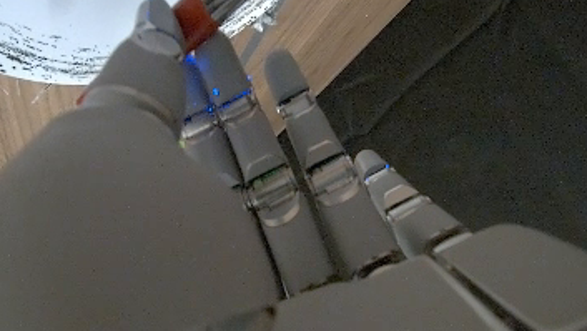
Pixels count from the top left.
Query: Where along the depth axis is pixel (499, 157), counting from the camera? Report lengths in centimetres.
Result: 51.1
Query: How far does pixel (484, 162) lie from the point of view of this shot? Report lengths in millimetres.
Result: 528
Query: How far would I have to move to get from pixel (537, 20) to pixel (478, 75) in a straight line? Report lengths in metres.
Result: 0.081
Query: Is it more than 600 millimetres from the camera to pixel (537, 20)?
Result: No
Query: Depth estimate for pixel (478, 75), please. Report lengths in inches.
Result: 19.7
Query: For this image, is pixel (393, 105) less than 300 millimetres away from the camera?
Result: No
